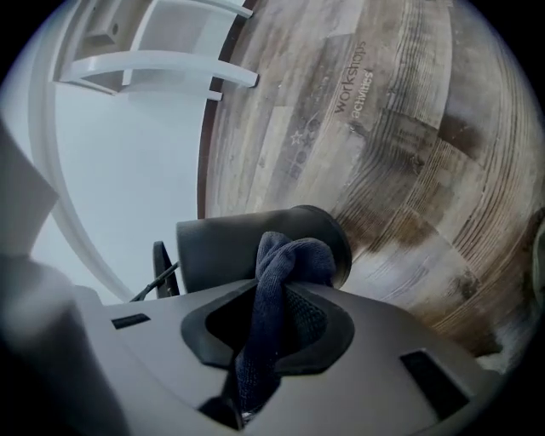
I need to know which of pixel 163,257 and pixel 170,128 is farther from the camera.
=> pixel 170,128
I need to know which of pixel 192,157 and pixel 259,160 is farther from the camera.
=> pixel 192,157
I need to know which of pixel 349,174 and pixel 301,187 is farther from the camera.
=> pixel 301,187
